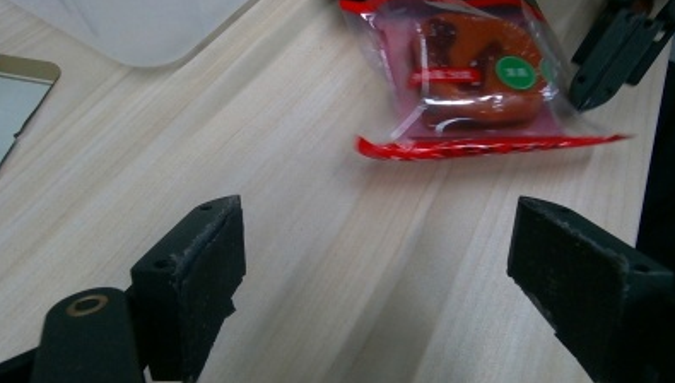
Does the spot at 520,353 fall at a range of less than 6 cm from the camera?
Nope
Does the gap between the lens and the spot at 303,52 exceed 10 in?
Nope
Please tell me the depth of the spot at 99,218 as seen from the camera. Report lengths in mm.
The spot at 99,218 sits about 135 mm away.
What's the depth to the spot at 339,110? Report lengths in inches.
The camera is 6.5 in from the spot at 339,110.
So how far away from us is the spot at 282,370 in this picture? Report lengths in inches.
The spot at 282,370 sits about 4.6 in away.
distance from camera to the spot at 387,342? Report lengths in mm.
124 mm from the camera.
